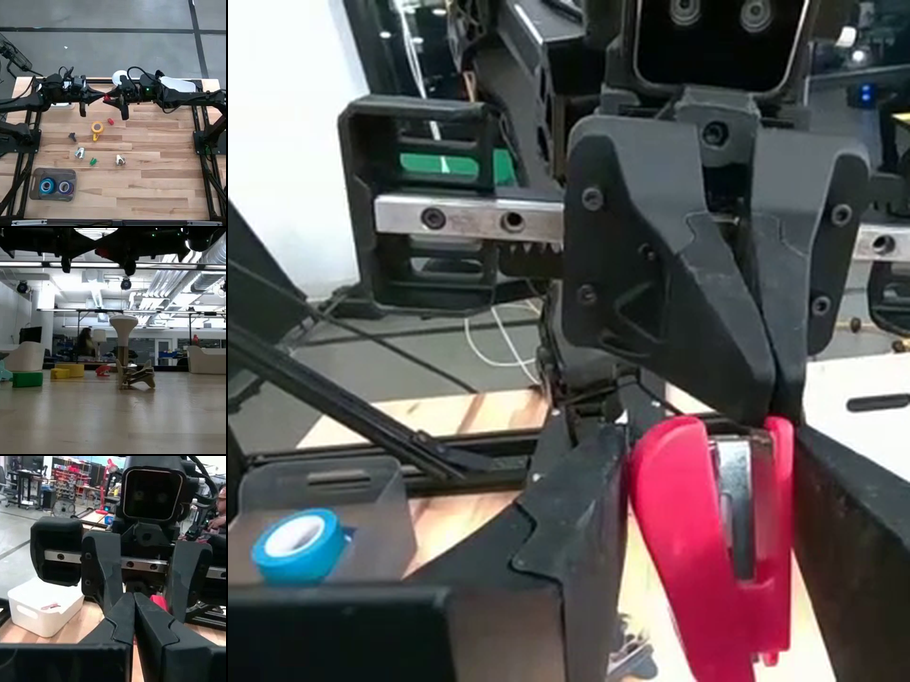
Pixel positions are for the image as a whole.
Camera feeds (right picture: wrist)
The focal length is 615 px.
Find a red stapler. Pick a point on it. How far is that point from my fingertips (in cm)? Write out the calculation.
Where the fingertips would meet: pixel (714, 444), depth ≈ 10.9 cm
Red stapler: pixel (709, 533), depth ≈ 9.5 cm
Forward = object depth − fingertip depth = 9.5 − 10.9 = -1.4 cm
Right of the fingertips ≈ -0.2 cm
Down from the fingertips ≈ 1.1 cm
Total distance = √(forward² + right² + down²) = √((-1.4)² + (-0.2)² + 1.1²) = 1.8 cm
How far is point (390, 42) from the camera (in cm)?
320.9
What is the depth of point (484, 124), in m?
0.152
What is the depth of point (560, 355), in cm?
49.9
